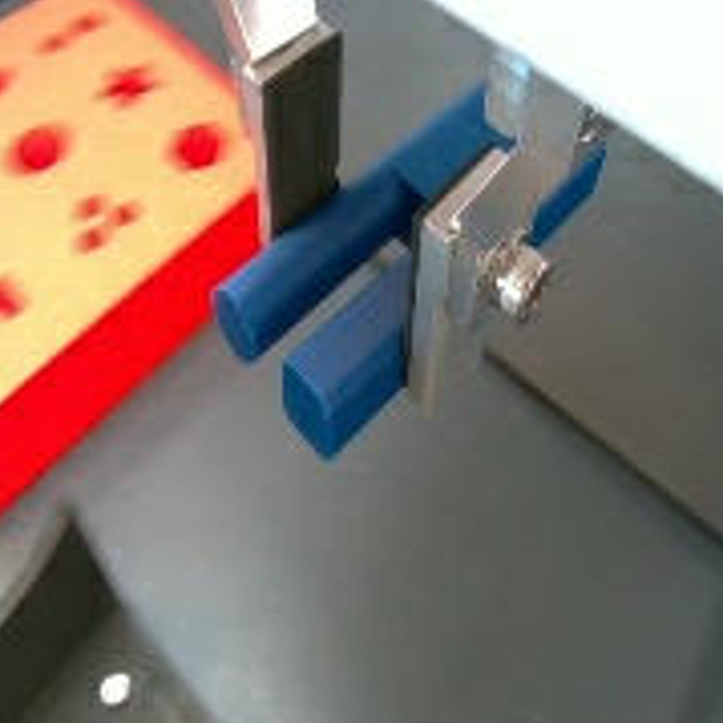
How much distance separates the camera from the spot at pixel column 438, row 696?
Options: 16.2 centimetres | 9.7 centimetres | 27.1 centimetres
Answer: 27.1 centimetres
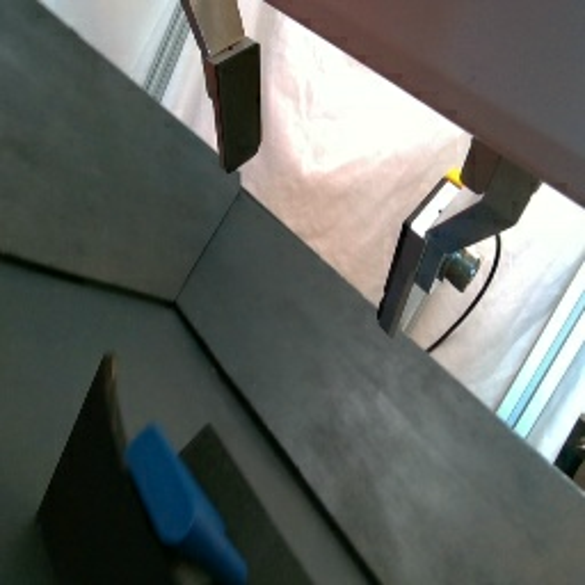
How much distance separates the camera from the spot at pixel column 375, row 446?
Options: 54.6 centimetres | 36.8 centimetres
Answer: 36.8 centimetres
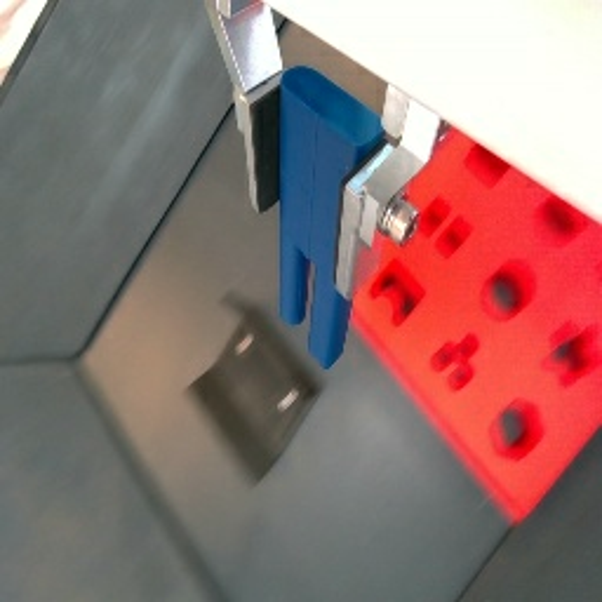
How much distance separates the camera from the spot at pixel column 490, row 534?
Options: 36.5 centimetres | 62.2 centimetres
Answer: 36.5 centimetres
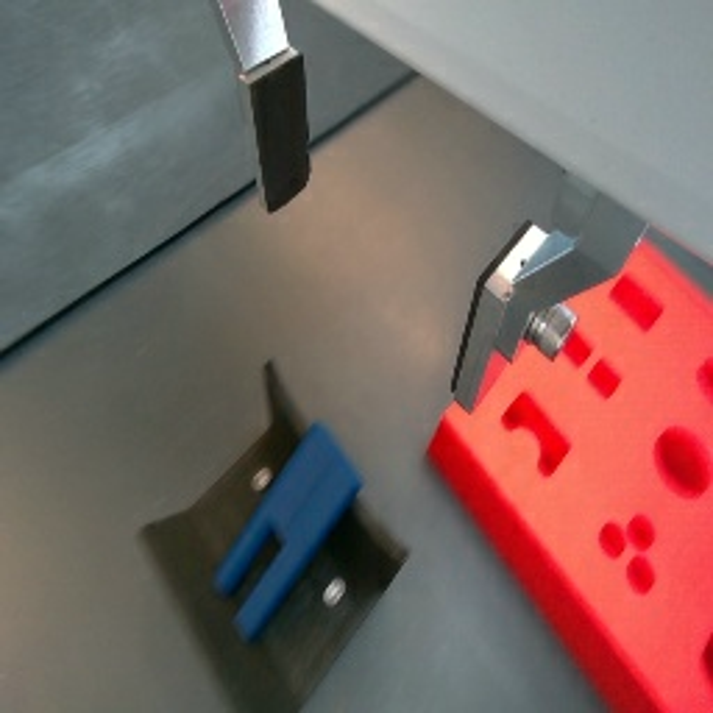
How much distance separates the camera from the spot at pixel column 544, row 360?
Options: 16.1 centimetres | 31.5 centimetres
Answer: 31.5 centimetres
